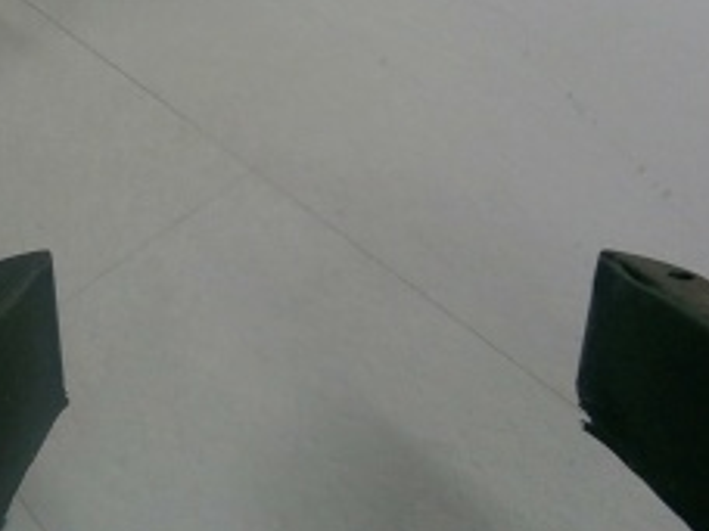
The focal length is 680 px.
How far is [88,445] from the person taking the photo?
13.3 centimetres

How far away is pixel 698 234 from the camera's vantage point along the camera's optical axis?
0.602ft

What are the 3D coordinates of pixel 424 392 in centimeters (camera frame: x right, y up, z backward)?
(1.4, -2.7, -14.9)

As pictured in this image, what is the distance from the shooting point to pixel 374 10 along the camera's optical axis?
23.0 cm

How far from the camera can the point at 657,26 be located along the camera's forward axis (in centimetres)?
23.6

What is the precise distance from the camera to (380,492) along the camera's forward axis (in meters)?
0.135

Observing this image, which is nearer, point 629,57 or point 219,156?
point 219,156

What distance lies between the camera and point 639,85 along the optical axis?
0.217 meters

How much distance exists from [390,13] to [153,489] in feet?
0.561

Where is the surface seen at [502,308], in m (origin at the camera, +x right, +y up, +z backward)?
(0.034, -0.010, -0.164)

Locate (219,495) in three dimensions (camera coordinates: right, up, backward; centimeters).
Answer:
(-2.7, -4.5, -13.0)

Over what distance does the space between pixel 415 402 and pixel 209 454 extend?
4.4 centimetres

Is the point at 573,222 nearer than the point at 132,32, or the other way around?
the point at 573,222

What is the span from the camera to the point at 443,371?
0.152 metres

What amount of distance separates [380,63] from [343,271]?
0.267 feet

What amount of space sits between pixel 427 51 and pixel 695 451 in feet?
0.535

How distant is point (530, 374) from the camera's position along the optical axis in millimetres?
154

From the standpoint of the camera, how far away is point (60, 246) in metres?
0.160

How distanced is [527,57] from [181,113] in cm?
11.0

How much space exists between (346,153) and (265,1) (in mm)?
77

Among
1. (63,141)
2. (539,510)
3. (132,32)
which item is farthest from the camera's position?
(132,32)

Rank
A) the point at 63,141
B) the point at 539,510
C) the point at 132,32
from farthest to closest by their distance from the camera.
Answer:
1. the point at 132,32
2. the point at 63,141
3. the point at 539,510
